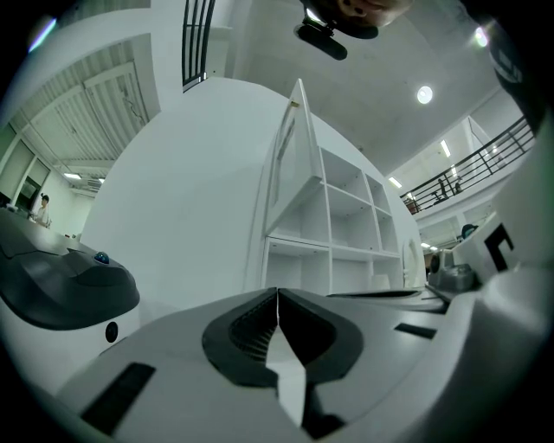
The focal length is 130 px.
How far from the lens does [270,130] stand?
1056 mm

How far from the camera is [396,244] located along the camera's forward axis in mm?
735

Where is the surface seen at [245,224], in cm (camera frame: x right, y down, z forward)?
(-16.7, 1.1, 69.0)

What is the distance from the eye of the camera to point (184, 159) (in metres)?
0.690

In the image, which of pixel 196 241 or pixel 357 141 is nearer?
pixel 196 241

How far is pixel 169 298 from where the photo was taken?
0.447 meters

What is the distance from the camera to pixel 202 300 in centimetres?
49.8

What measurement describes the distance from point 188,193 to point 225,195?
0.690ft

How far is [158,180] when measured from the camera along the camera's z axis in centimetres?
59.8

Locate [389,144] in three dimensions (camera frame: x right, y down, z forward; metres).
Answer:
(4.279, -2.955, 3.620)

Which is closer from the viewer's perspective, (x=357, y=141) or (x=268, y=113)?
(x=268, y=113)

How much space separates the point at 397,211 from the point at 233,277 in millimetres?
2268

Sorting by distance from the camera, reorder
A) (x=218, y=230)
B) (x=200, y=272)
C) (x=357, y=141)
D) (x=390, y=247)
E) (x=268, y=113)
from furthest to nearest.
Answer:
(x=357, y=141)
(x=268, y=113)
(x=390, y=247)
(x=218, y=230)
(x=200, y=272)

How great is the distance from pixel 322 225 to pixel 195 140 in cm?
101.0

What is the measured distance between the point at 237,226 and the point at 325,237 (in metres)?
0.438

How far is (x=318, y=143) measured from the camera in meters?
1.283

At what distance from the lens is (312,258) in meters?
0.596
